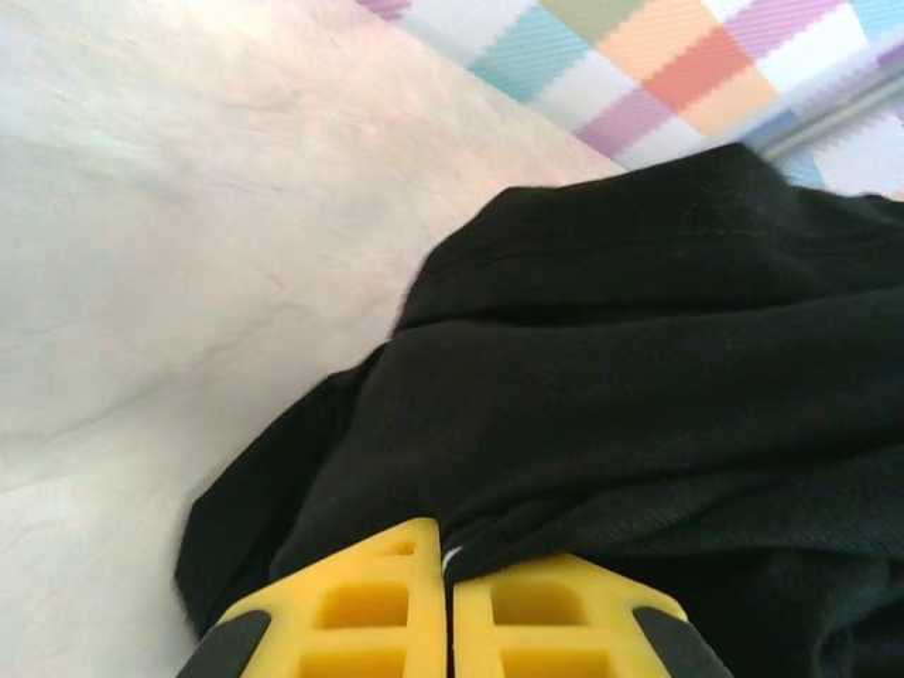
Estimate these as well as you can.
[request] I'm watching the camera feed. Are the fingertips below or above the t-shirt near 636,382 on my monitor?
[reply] Below.
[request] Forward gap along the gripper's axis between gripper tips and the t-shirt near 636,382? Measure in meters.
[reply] ~0.007 meters.
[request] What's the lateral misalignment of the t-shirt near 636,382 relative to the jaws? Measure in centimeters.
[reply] 2.9 centimeters to the right.
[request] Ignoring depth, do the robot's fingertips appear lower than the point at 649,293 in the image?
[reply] Yes.
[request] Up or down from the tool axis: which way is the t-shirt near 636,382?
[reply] Up.
